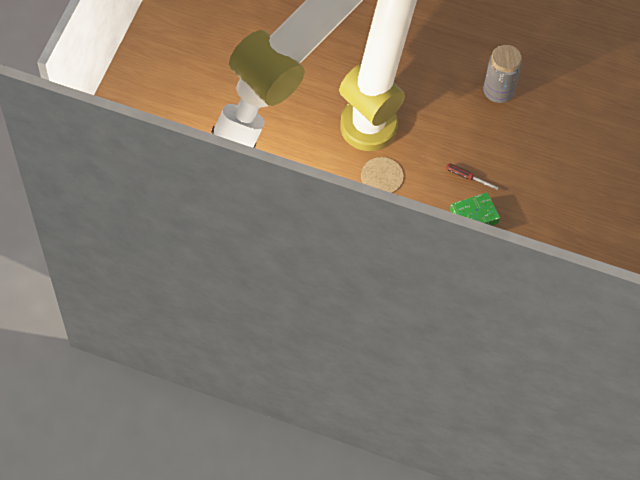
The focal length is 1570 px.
Q: the camera and the box at [477, 209] more than 6.3 m apart?
A: no
Q: Can you tell if the coaster at [382, 174] is more than 5.9 m away from the camera?
A: no
Q: Which is the closer of the two, the surface at [190, 450] or the jar at [502, 73]?
A: the jar at [502, 73]
Q: What's the distance to the surface at [21, 14] from the camera position? Answer in m.
A: around 4.80 m
